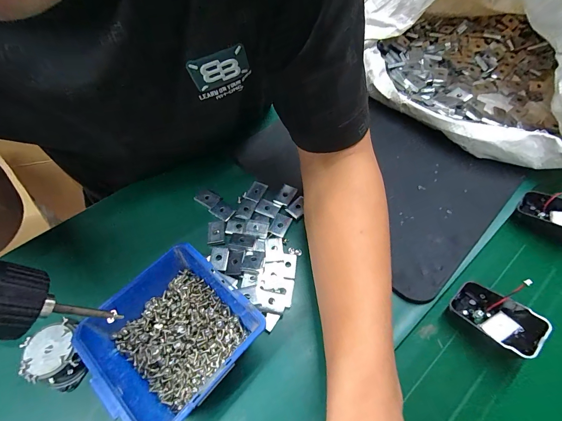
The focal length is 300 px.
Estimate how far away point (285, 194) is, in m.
0.362
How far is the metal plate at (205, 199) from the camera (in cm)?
36.8
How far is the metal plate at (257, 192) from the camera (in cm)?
37.3
